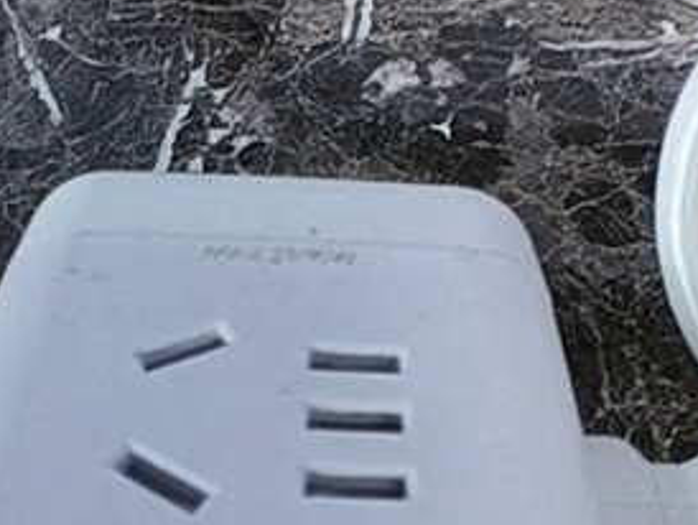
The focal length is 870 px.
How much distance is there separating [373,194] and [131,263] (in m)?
0.027

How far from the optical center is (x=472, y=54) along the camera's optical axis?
0.223 metres

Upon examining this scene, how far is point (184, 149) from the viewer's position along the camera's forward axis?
0.257 metres

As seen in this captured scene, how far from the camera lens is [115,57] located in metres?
0.283

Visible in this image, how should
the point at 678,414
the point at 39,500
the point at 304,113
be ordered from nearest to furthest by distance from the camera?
the point at 39,500, the point at 678,414, the point at 304,113

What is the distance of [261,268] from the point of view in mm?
83

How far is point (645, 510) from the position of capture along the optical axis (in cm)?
7.7

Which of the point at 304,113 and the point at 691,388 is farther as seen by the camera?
the point at 304,113

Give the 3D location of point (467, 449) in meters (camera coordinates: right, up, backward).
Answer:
(0.009, -0.015, -0.067)

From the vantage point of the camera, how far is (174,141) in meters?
0.260

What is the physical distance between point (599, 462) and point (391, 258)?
0.029 metres

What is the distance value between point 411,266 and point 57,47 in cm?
25.5

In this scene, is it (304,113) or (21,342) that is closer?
(21,342)

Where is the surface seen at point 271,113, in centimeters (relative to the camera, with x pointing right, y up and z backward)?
(-2.2, 4.3, -24.6)

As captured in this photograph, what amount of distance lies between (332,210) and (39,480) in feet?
0.138

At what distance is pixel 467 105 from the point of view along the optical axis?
220mm

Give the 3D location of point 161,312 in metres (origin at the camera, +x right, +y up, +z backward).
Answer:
(-0.017, -0.004, -0.077)

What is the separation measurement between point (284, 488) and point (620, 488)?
35 millimetres

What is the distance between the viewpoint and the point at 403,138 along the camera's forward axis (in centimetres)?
22.5

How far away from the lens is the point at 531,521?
0.062 m

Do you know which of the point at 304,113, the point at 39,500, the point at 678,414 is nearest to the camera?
the point at 39,500

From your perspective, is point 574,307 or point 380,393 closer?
point 380,393
